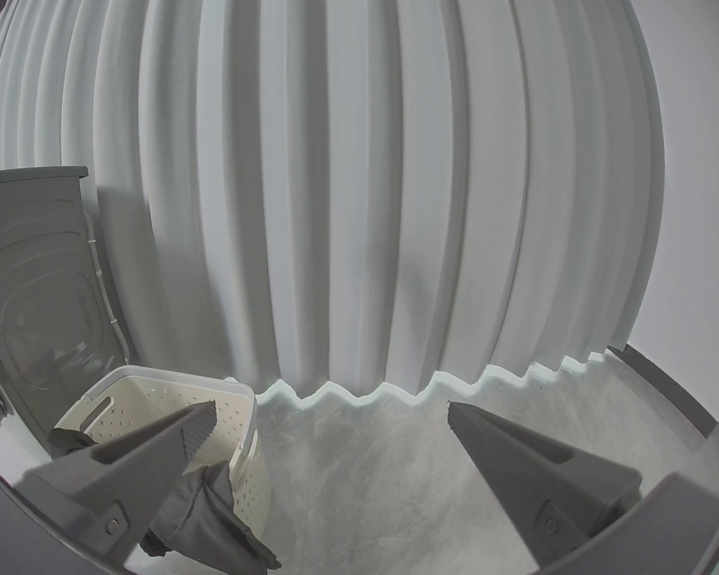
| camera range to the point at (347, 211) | 0.657 m |
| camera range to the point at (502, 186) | 0.664 m |
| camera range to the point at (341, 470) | 0.596 m |
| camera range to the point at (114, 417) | 0.355 m |
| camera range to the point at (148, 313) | 0.683 m |
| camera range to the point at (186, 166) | 0.576 m |
